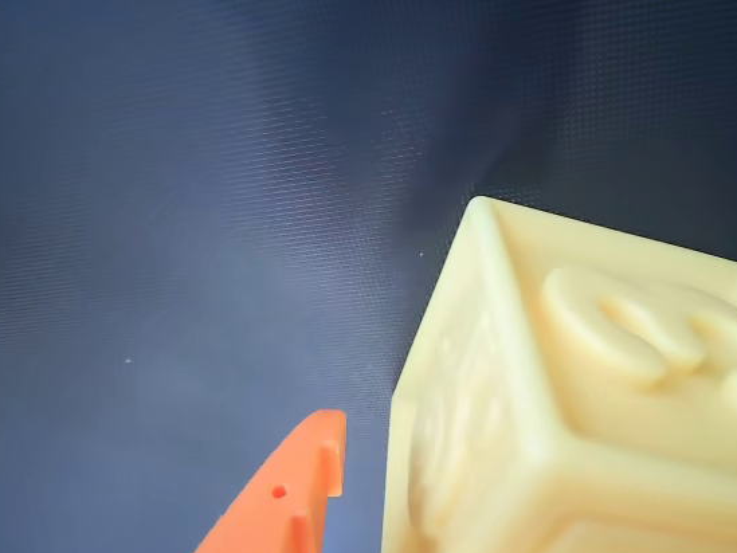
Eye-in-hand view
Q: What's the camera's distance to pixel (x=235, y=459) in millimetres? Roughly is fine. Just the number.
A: 218
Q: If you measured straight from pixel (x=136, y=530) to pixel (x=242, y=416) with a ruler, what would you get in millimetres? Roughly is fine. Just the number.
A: 119
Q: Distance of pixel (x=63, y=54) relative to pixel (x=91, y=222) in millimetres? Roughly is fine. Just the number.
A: 54
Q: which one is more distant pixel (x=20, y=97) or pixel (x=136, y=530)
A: pixel (x=136, y=530)
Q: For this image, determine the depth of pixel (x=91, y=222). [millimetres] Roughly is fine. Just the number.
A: 164
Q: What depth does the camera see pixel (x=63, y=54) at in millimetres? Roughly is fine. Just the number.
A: 139
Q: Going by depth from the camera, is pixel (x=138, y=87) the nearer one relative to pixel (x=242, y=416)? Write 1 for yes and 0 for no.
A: 1
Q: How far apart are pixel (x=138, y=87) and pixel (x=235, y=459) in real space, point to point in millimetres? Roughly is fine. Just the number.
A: 164
